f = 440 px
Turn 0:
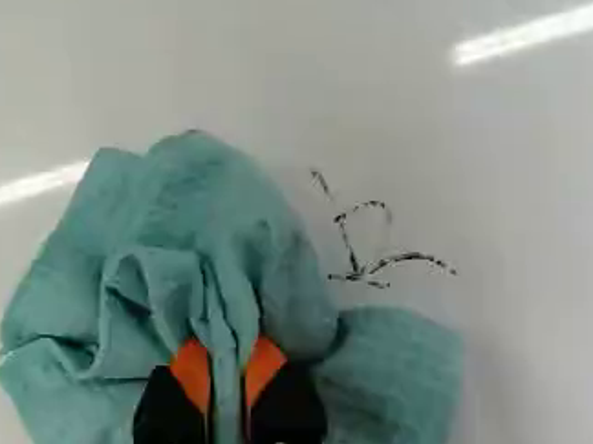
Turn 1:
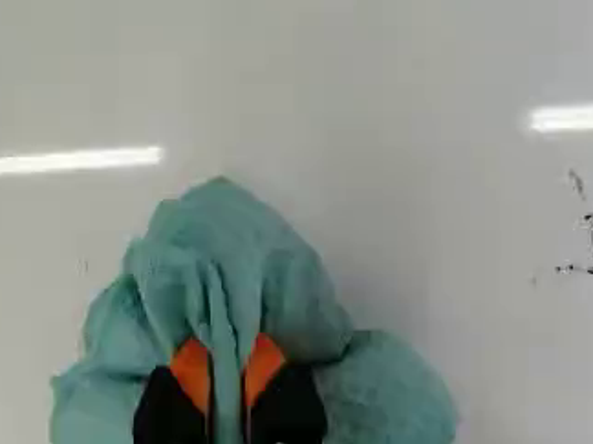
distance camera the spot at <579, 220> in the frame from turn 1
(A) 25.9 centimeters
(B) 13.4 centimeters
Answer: (A) 25.9 centimeters
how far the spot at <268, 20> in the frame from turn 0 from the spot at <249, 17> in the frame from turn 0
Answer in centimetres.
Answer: 1.0 centimeters.
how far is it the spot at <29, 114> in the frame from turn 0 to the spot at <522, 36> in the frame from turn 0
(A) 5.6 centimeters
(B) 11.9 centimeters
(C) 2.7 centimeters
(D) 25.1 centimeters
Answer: (D) 25.1 centimeters
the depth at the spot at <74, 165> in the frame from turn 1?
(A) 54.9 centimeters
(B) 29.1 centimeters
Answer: (B) 29.1 centimeters
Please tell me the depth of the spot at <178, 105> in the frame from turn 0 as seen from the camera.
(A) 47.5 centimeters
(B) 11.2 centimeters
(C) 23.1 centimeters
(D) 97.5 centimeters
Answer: (C) 23.1 centimeters
